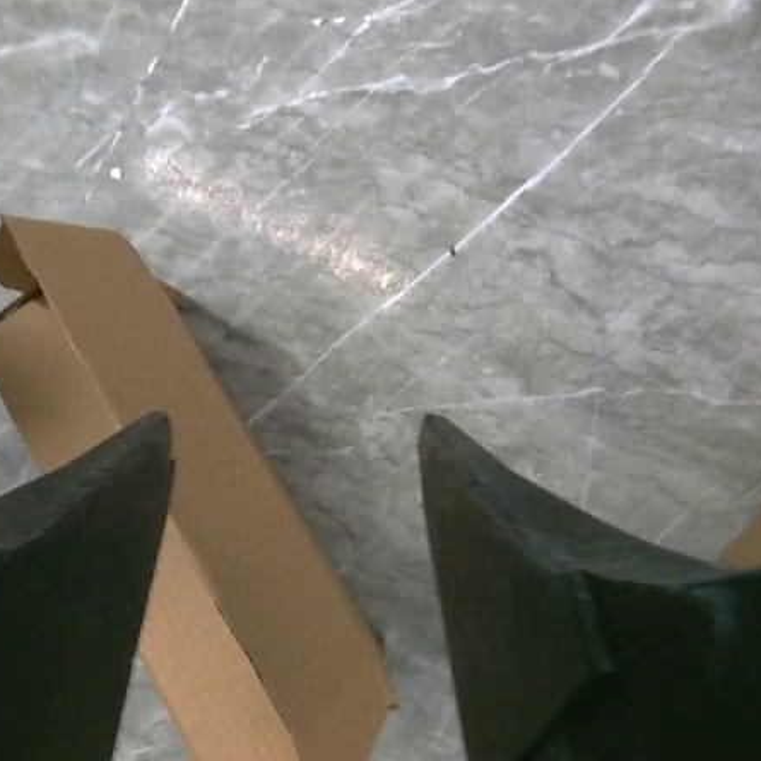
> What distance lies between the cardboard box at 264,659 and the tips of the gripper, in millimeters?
69
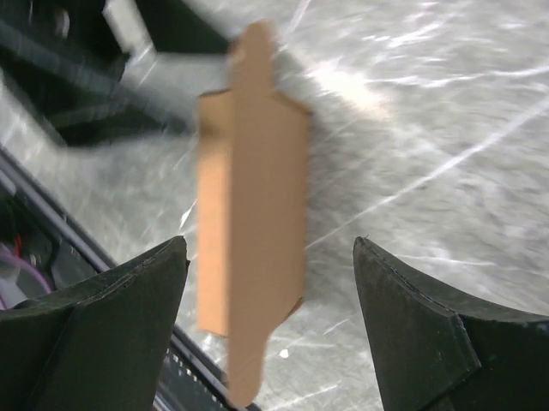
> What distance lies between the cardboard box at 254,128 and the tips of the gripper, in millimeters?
90
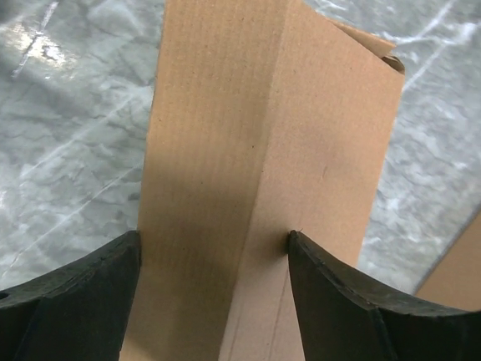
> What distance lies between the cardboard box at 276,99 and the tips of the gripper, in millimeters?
67
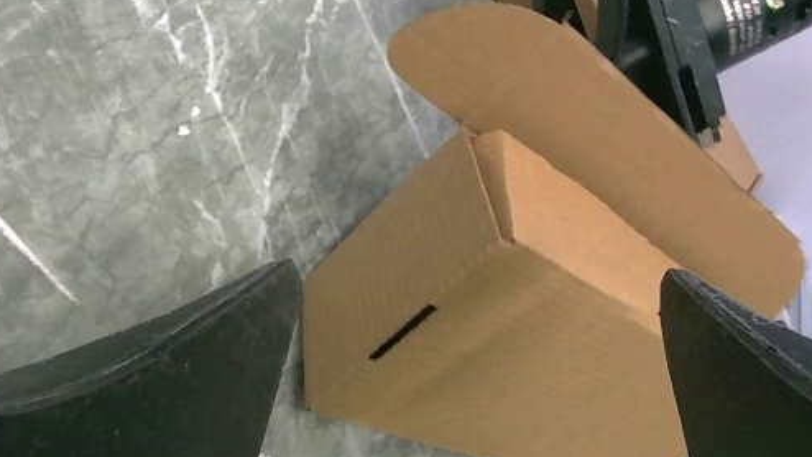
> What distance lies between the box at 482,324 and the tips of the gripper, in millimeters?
55
